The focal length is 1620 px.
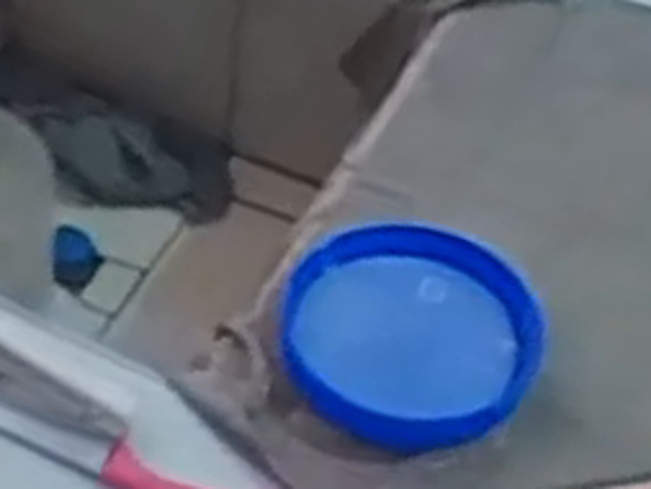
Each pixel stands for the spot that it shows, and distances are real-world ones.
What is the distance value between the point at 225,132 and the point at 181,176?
5.5 cm

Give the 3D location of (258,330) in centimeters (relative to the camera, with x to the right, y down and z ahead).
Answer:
(-3.3, 4.2, 79.5)

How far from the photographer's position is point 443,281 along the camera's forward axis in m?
0.791

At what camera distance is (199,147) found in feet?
3.707

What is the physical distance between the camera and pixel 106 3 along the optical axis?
1.075m

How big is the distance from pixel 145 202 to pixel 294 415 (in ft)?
1.236

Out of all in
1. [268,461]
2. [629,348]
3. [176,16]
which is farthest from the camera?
[176,16]

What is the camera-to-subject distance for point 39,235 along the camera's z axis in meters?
0.982

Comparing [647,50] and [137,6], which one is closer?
[647,50]

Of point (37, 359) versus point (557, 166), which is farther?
point (557, 166)

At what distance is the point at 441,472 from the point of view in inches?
28.51

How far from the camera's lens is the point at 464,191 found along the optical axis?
2.793 feet

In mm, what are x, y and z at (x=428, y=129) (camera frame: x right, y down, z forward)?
(55, -61, 876)

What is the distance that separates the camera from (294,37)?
1037mm

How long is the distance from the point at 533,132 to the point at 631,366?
16.6cm

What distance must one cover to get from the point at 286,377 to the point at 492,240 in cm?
13.7

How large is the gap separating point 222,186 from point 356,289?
34.3cm

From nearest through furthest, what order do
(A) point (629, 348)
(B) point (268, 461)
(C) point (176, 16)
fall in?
(B) point (268, 461), (A) point (629, 348), (C) point (176, 16)

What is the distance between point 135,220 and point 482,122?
297 mm

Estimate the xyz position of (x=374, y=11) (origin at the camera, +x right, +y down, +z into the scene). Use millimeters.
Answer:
(29, -141, 991)

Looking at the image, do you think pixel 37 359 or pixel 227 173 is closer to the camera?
pixel 37 359

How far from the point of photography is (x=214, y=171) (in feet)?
3.675

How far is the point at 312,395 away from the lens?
0.745 metres
